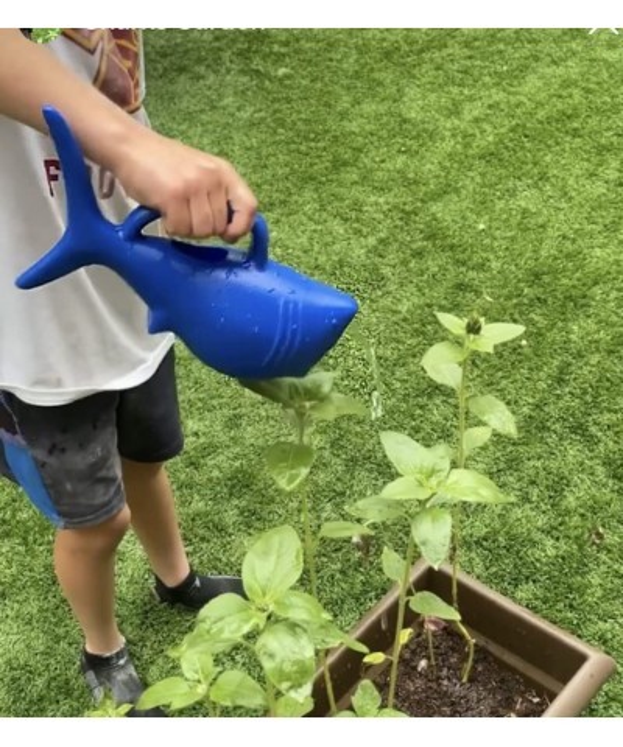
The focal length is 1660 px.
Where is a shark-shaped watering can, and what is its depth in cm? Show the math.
Position in the image: (197, 282)
Edge pixels: (69, 213), (327, 350)
Apparent size = √((327 - 69)² + (350 - 213)²) = 292 px
True size ≈ 28.3 cm
Distance = focal length · true size / apparent size = 1660 · 28.3 / 292 = 160.9 cm
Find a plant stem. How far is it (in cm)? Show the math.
Position in the image: (312, 571)
Edge pixels: (296, 419), (334, 715)
Apparent size = √((334 - 296)² + (715 - 419)²) = 298 px
True size ≈ 33.5 cm
Distance = focal length · true size / apparent size = 1660 · 33.5 / 298 = 186.6 cm
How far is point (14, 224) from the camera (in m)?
1.900
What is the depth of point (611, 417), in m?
2.781
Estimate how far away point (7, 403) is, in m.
2.030
